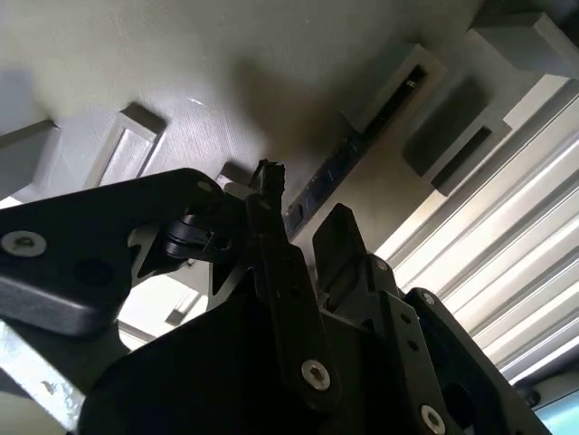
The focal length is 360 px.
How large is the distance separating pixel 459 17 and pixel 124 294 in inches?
5.88

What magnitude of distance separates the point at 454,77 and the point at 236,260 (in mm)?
116

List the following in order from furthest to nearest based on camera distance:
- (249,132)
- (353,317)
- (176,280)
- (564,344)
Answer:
(564,344)
(176,280)
(249,132)
(353,317)

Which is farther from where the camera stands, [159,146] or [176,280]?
[176,280]

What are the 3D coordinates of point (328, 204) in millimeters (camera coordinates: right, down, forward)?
(17, -5, 151)

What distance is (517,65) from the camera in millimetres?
140

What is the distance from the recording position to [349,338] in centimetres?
8.3

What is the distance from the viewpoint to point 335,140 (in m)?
0.158

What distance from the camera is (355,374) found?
2.93 inches

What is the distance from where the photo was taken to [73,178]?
16.4 cm

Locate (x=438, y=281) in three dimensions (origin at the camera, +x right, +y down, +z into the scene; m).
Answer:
(0.086, 0.037, 0.205)

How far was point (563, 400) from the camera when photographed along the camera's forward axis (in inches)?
8.54

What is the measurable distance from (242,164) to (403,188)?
0.250 feet

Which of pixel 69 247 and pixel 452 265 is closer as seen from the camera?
pixel 69 247

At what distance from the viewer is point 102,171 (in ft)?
0.510

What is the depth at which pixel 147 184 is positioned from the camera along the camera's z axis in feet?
0.313

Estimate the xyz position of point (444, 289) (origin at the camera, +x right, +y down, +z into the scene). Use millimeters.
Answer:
(91, 42, 208)

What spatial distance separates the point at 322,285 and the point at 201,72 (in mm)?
97

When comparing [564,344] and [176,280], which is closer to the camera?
[176,280]

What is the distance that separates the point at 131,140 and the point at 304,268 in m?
0.103

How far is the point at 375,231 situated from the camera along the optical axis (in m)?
0.179

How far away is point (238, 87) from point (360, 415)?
0.412 ft

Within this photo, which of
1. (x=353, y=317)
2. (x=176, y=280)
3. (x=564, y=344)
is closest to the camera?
(x=353, y=317)
